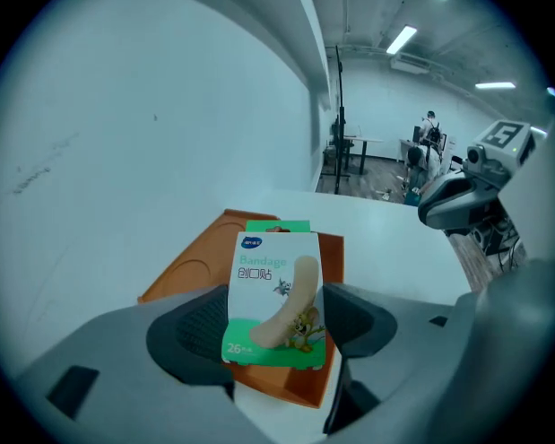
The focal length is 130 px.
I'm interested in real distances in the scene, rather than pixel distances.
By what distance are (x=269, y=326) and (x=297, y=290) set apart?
1.24 inches

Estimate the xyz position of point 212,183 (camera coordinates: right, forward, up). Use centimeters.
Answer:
(-14.6, 28.3, 8.7)

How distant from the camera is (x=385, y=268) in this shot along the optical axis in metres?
0.242

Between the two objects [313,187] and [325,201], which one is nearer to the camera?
[325,201]

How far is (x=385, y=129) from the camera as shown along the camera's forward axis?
3.070 metres

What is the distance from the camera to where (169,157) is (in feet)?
0.592

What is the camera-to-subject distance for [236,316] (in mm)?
81

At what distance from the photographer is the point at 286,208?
45.2 centimetres

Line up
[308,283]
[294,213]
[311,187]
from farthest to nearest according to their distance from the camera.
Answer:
[311,187] → [294,213] → [308,283]

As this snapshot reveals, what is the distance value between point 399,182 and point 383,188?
0.806 m

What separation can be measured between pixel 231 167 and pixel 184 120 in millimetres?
161

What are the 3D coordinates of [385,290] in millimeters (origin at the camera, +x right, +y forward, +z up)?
(213, 208, -134)

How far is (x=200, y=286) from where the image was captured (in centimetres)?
18.5

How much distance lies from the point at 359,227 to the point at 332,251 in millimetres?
151

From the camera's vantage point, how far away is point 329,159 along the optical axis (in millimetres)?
3345

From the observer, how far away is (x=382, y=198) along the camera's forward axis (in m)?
2.157

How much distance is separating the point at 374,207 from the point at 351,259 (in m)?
0.252

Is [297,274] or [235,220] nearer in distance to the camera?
[297,274]

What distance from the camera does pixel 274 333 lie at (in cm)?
7.4

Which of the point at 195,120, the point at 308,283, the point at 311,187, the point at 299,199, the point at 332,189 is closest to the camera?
the point at 308,283

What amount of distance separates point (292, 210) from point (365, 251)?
247mm

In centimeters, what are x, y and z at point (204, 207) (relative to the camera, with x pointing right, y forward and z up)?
(-15.7, 27.2, 3.1)

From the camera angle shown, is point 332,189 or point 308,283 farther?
point 332,189
